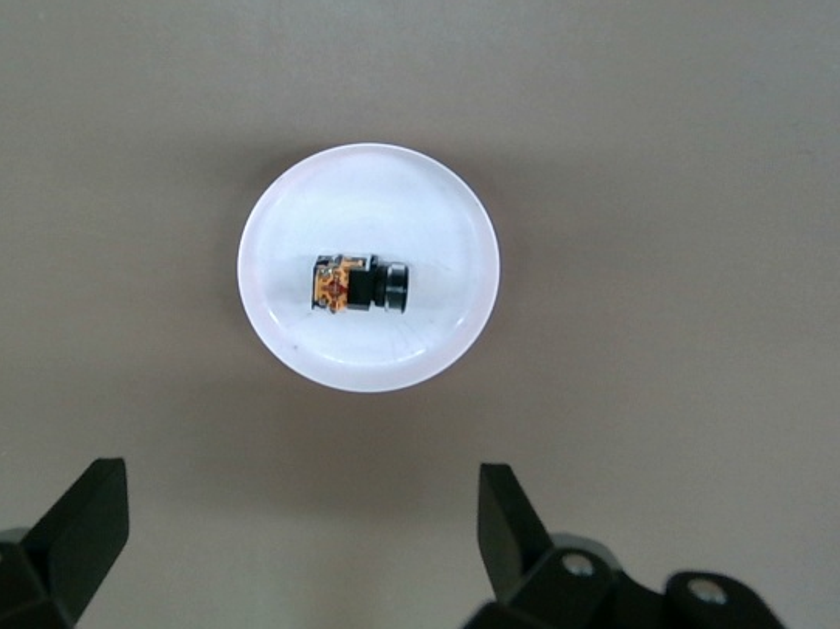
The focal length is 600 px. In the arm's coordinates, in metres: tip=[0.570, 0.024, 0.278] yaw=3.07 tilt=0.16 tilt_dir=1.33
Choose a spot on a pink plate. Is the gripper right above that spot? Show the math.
Pink plate: at (445, 205)
Spot straight below the gripper: (339, 239)
Gap right in the image ≈ 0.075 m
Gap up in the image ≈ 0.025 m
Image right, in the arm's axes = (cos(yaw), sin(yaw)) = (cos(3.07), sin(3.07)) = (-0.997, 0.072)
Image up, in the arm's axes = (-sin(yaw), cos(yaw)) = (-0.072, -0.997)
Move = gap right × image right + gap up × image up = 0.075 × (-0.997, 0.072) + 0.025 × (-0.072, -0.997) = (-0.077, -0.020) m
New position = tip + move = (0.570, 0.024) + (-0.077, -0.020) = (0.493, 0.004) m
Length of the move = √((-0.077)² + (-0.020)²) = 0.080 m
Lined up (within 0.02 m)? 0.080 ≥ 0.02, so no
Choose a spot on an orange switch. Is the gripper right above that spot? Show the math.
Orange switch: at (355, 285)
Spot straight below the gripper: (339, 239)
Gap right in the image ≈ 0.012 m
Gap up in the image ≈ -0.026 m
Image right, in the arm's axes = (cos(yaw), sin(yaw)) = (cos(3.07), sin(3.07)) = (-0.997, 0.072)
Image up, in the arm's axes = (-sin(yaw), cos(yaw)) = (-0.072, -0.997)
Move = gap right × image right + gap up × image up = 0.012 × (-0.997, 0.072) + (-0.026) × (-0.072, -0.997) = (-0.010, 0.027) m
New position = tip + move = (0.570, 0.024) + (-0.010, 0.027) = (0.560, 0.051) m
Length of the move = √((-0.010)² + 0.027²) = 0.029 m
Lined up (within 0.02 m)? 0.029 ≥ 0.02, so no
